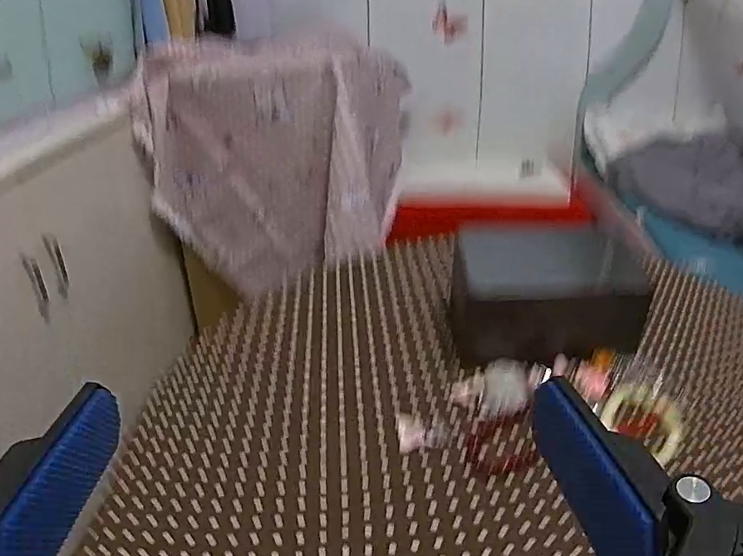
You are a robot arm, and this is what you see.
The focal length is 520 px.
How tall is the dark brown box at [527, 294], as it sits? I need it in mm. Its top is 67 millimeters up.
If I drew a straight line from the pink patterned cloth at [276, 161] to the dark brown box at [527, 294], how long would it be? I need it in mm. Best guess: 870 millimeters.
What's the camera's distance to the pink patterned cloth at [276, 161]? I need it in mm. 1126 millimeters or so.
